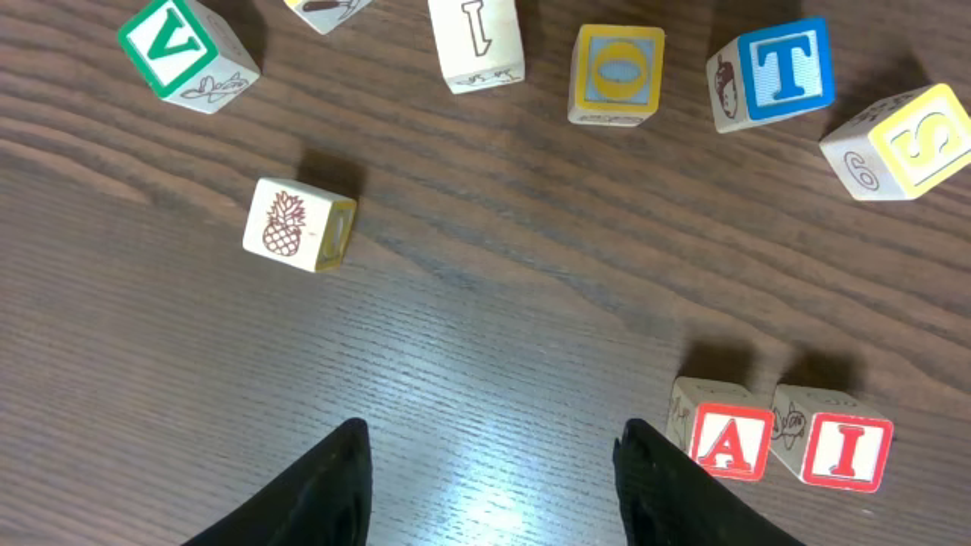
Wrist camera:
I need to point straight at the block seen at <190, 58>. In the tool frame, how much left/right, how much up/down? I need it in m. In the gripper frame, pointing the fingers straight at the block seen at <190, 58> calls for a shift of 0.111 m to the left and 0.064 m up.
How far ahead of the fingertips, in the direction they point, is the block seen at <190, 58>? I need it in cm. Estimated 12.7 cm.
